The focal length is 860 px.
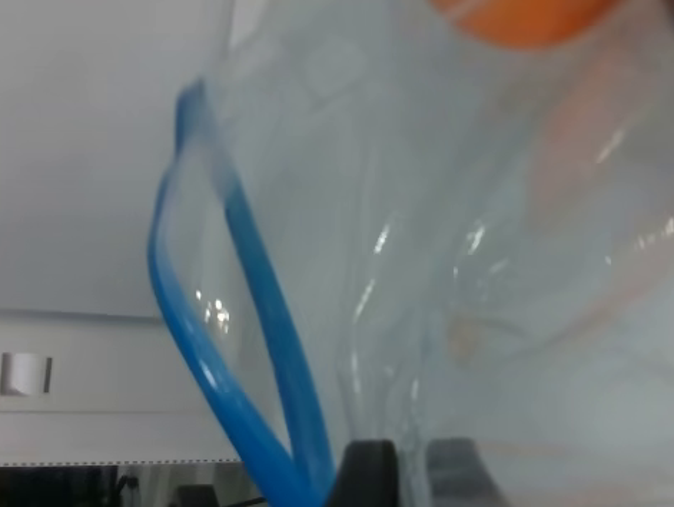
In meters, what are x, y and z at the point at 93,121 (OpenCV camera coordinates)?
(-0.264, -0.143, 0.965)

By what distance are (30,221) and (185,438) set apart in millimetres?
942

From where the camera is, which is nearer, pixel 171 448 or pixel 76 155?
pixel 76 155

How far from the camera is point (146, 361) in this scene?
1.76 meters

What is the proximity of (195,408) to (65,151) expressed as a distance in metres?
0.96

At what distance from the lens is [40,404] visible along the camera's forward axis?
5.782 ft

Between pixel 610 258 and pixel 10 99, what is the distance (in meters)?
0.78

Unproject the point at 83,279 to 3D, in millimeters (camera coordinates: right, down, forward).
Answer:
(-302, 32, 1052)

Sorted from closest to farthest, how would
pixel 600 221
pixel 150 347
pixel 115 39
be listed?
pixel 600 221 < pixel 115 39 < pixel 150 347

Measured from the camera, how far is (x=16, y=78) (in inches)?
36.71

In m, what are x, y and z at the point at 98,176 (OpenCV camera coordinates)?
(-0.268, -0.086, 0.994)

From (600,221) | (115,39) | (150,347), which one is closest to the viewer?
(600,221)

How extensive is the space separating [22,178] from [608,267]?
80.4 centimetres

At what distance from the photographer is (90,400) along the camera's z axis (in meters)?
1.78

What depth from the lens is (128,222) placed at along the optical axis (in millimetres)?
1025

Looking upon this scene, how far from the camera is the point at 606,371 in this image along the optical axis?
306 mm

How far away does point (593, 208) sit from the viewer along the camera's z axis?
0.33 m

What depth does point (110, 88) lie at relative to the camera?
952 millimetres

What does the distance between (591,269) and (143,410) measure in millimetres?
1597

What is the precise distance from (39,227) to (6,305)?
0.368 ft

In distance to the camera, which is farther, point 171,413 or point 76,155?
point 171,413

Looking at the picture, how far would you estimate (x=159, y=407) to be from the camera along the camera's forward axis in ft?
5.93

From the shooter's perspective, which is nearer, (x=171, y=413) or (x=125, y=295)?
(x=125, y=295)
